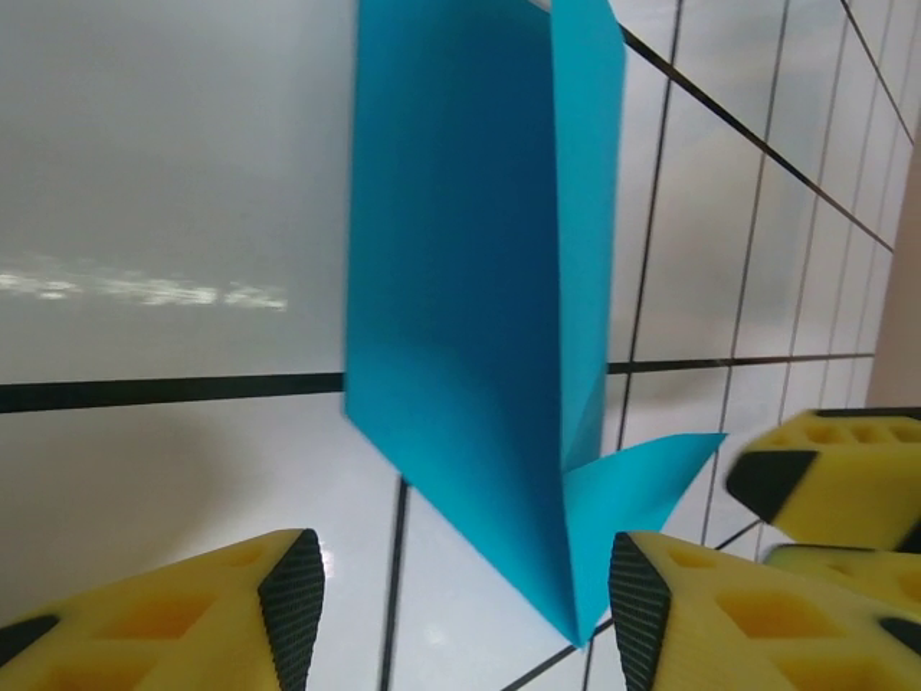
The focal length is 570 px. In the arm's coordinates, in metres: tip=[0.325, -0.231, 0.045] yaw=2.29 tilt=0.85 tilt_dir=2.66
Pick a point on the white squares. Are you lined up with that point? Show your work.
White squares: pixel (144, 216)
Where the gripper would land if lowered straight down: (340, 492)
Offset right in the image ≈ -0.033 m
Offset up in the image ≈ 0.055 m
Image right, in the arm's axes = (cos(yaw), sin(yaw)) = (cos(2.29), sin(2.29)) = (-0.659, 0.752)
Image up, in the arm's axes = (-sin(yaw), cos(yaw)) = (-0.752, -0.659)
Move = offset right × image right + offset up × image up = -0.033 × (-0.659, 0.752) + 0.055 × (-0.752, -0.659) = (-0.020, -0.061) m
New position = tip + move = (0.325, -0.231) + (-0.020, -0.061) = (0.305, -0.292) m
Length of the move = √((-0.020)² + (-0.061)²) = 0.064 m
Lined up (within 0.02 m)? 0.064 ≥ 0.02, so no
